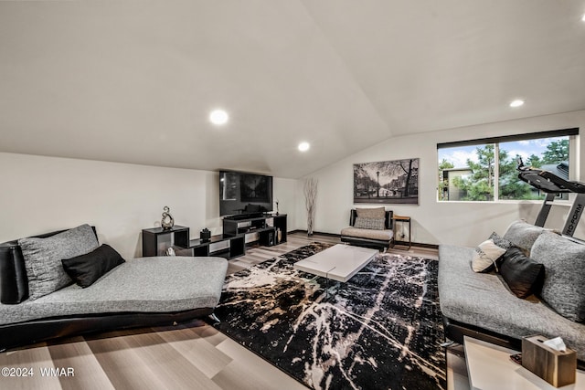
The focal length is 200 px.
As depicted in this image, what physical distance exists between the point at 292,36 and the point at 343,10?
0.46 meters

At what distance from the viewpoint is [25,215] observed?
6.98ft

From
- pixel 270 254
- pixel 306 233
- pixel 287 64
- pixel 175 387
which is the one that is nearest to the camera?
pixel 175 387

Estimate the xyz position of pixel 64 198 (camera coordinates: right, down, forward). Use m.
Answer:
(-2.67, 0.04, 2.38)

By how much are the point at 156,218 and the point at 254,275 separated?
70.5 inches

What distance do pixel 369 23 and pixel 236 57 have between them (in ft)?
4.00

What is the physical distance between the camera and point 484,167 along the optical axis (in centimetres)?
395

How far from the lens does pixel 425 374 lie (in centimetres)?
133

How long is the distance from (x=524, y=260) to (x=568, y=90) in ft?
8.62

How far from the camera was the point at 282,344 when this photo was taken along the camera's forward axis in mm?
1585

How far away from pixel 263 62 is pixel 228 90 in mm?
470

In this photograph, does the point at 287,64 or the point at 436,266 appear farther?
the point at 436,266

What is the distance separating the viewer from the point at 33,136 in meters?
1.93

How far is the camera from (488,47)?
193 centimetres

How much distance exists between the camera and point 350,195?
5.27 metres

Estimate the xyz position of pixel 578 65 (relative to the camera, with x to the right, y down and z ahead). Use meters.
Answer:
(2.97, -1.35, 2.11)

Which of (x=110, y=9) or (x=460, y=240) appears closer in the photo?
(x=110, y=9)

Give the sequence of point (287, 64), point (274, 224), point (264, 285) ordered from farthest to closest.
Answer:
point (274, 224)
point (264, 285)
point (287, 64)

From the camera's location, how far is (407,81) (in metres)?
2.53

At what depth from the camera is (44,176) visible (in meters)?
2.25

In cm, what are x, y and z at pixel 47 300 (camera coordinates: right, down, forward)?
(-189, 81, 157)

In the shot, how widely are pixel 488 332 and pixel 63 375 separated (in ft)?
9.22

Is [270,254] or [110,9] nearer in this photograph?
[110,9]
